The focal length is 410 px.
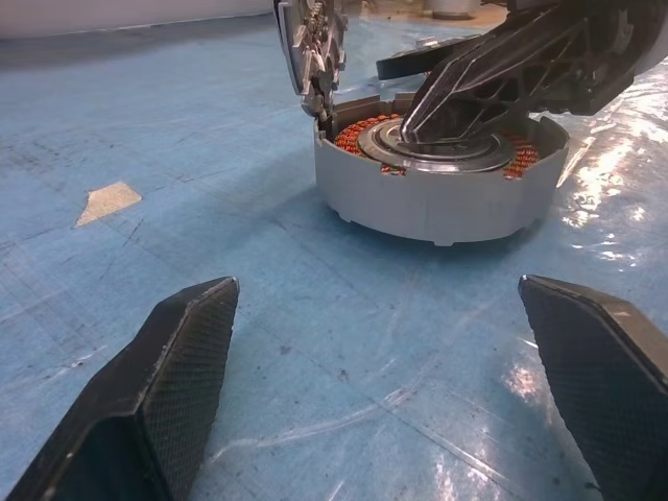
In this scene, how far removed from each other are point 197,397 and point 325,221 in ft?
0.35

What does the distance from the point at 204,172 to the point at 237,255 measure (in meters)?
0.08

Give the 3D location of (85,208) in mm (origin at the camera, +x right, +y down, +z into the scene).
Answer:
(-113, -20, 184)

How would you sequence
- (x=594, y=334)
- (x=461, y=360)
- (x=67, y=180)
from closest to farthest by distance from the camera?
1. (x=594, y=334)
2. (x=461, y=360)
3. (x=67, y=180)

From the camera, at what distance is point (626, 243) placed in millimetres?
164

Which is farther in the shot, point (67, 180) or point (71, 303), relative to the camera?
point (67, 180)

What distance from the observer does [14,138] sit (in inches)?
9.70

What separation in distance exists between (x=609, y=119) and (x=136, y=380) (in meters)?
0.34

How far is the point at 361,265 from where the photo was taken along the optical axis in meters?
0.15

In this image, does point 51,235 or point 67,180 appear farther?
point 67,180

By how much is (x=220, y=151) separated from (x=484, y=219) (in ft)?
0.53

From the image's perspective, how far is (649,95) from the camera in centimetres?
34.1

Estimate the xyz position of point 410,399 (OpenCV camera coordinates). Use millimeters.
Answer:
(19, 38, 107)

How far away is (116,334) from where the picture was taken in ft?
0.40

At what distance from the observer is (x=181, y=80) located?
1.190 feet

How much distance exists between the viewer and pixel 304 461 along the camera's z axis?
0.09 meters

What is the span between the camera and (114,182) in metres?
0.21

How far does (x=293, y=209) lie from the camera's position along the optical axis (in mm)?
186

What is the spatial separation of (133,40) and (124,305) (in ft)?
1.67

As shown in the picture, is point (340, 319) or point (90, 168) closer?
point (340, 319)

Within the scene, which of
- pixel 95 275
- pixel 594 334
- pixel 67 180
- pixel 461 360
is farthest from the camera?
pixel 67 180

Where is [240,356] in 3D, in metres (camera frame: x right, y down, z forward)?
(-0.027, 0.030, 0.117)

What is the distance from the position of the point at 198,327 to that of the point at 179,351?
0.01 m
